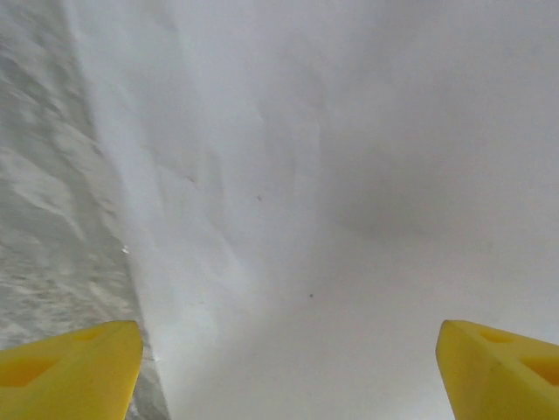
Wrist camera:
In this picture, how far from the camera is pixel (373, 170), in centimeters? 11.1 centimeters.
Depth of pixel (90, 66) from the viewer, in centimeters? 9.7 centimeters.
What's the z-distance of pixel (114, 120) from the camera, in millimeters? 101 millimeters.
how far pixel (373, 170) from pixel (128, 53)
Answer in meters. 0.081 meters.
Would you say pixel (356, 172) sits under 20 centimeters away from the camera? Yes.
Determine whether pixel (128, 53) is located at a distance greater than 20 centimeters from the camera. No.
